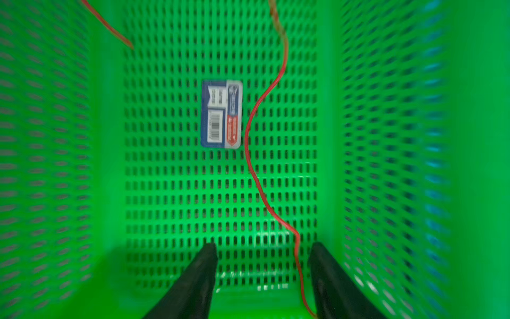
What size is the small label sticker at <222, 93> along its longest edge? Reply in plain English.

Tip to tip, the small label sticker at <222, 93> measures about 53 mm.

